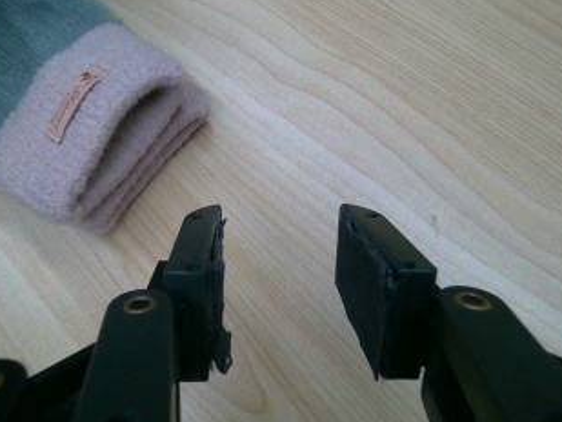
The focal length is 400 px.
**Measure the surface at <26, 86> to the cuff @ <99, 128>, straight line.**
roughly 67 mm

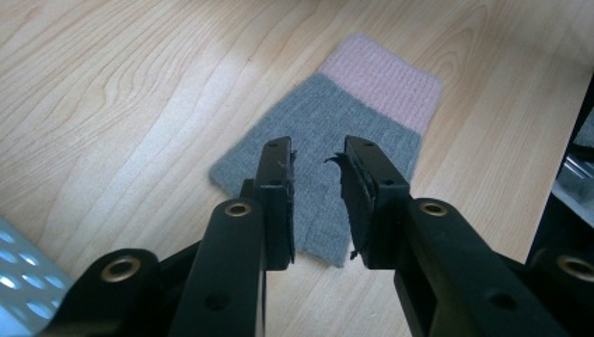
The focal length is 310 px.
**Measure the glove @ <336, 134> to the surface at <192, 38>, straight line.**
roughly 120 mm

